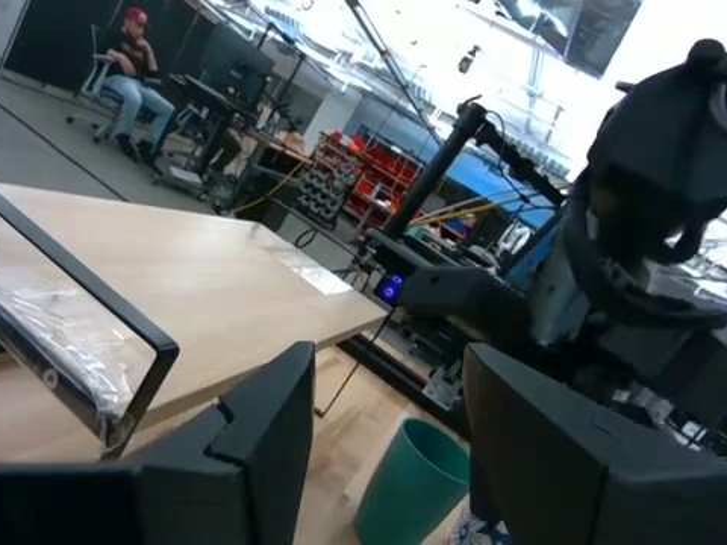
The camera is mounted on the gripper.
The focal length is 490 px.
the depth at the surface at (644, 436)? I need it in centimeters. Roughly 6.5 cm.
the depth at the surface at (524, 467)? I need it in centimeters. Roughly 7.8 cm.
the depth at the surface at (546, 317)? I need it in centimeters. Roughly 24.2 cm.
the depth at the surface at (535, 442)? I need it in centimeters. Roughly 7.4 cm.
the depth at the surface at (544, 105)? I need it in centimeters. Roughly 404.1 cm.
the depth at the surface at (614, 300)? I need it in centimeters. Roughly 22.9 cm.
